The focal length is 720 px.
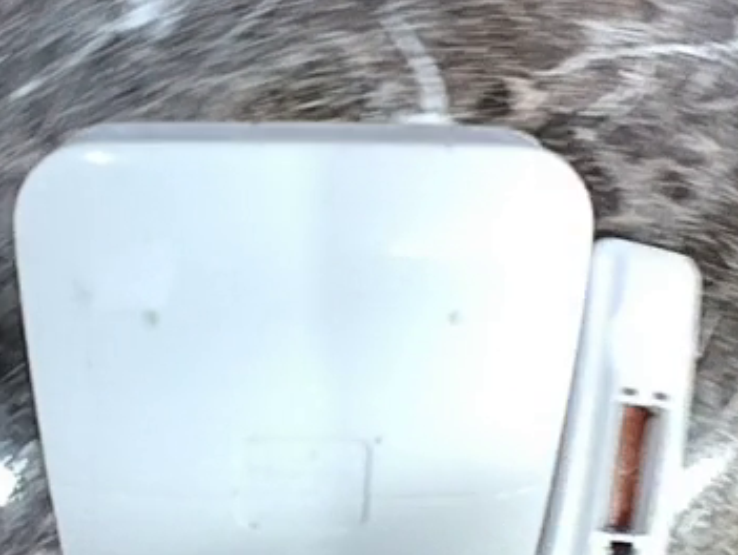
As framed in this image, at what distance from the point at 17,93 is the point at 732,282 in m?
0.296

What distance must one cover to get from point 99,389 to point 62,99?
0.211 metres

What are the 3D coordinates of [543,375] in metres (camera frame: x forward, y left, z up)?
(0.068, -0.017, -0.009)

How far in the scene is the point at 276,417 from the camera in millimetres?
66

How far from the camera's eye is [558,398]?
7.0 cm

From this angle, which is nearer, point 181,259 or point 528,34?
point 181,259

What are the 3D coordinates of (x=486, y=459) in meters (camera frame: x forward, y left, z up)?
(0.070, -0.012, -0.018)

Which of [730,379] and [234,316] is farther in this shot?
[730,379]

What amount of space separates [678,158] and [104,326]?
0.915 feet

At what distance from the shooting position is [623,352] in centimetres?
24.3

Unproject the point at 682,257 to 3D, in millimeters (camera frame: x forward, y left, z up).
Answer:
(260, -120, 6)

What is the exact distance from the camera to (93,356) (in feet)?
0.205

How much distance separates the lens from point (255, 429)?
66 mm

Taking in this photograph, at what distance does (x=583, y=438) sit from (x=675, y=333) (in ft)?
0.171

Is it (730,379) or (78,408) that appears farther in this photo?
(730,379)

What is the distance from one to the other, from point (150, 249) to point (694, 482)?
266 mm

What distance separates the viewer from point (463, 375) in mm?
67

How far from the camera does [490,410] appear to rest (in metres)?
0.069

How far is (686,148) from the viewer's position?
289 mm

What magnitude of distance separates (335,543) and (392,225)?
3.4cm

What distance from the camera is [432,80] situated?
27.0cm
